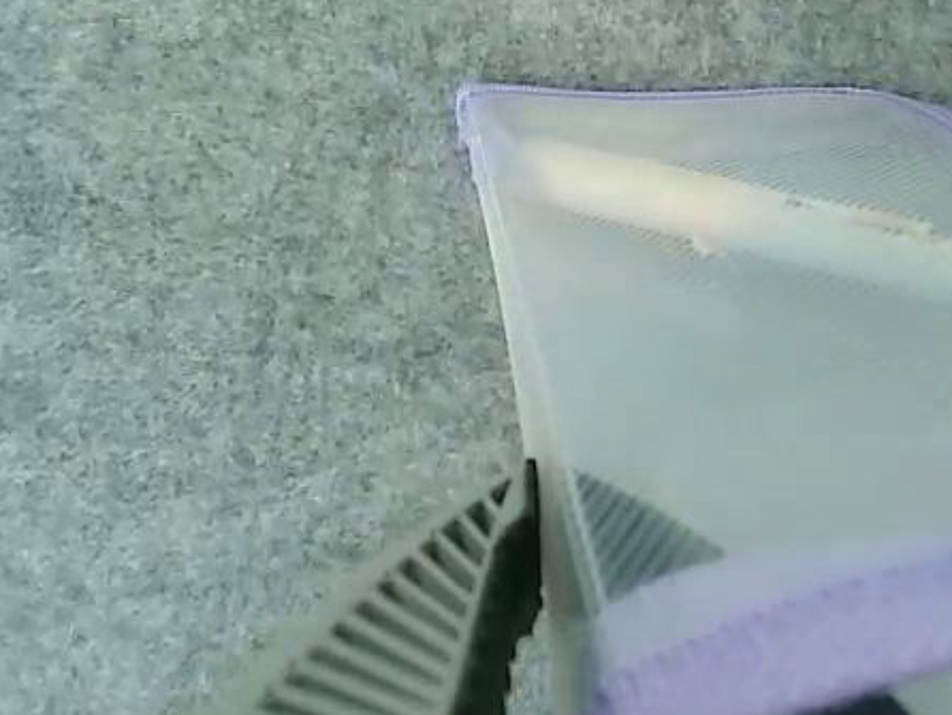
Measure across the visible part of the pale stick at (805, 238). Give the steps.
Actual span ~ 1.8 cm
Edge pixels: (800, 267), (814, 200)
Span in the image = sqrt((814 - 800)**2 + (267 - 200)**2) = 68 px
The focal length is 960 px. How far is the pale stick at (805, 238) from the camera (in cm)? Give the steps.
Distance from the camera = focal length * actual span / span in the image = 960 * 1.8 / 68 = 25.4 cm
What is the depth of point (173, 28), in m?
0.257
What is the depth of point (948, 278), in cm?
23.6
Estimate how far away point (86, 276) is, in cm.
25.3
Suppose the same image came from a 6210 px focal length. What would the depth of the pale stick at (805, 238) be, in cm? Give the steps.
Distance from the camera = focal length * actual span / span in the image = 6210 * 1.8 / 68 = 164.4 cm
